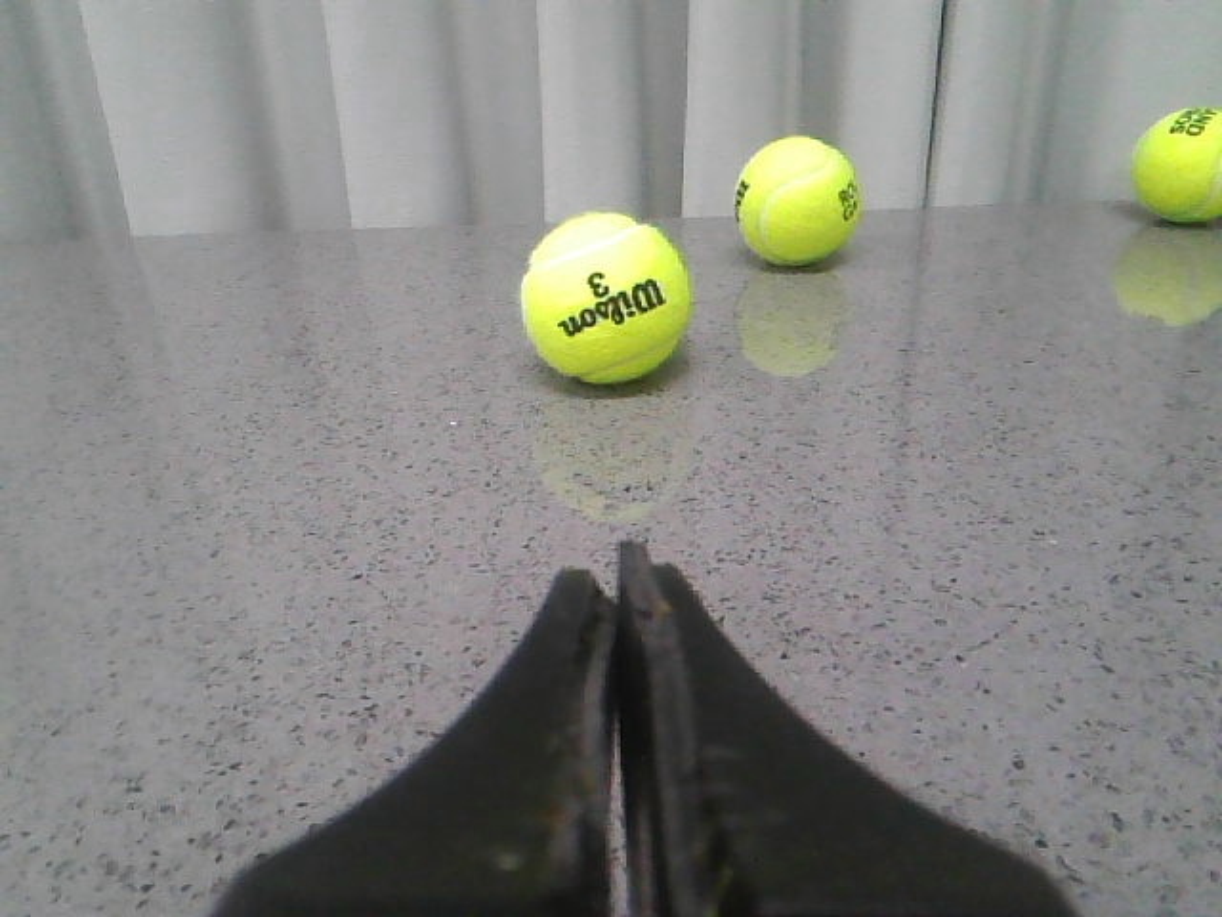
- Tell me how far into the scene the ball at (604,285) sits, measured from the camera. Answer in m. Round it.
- 0.36 m.
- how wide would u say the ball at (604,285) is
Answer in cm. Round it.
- Best guess: 7 cm.
